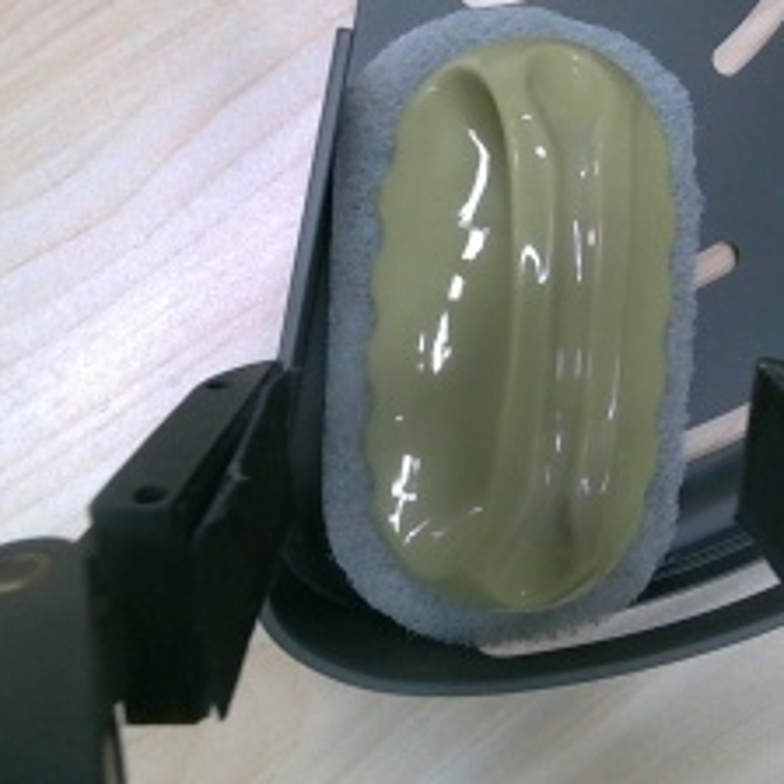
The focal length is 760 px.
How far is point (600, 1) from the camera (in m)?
0.183
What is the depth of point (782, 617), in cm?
15.7
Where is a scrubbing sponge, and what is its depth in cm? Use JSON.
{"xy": [456, 607], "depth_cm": 16.0}
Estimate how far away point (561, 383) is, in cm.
14.0
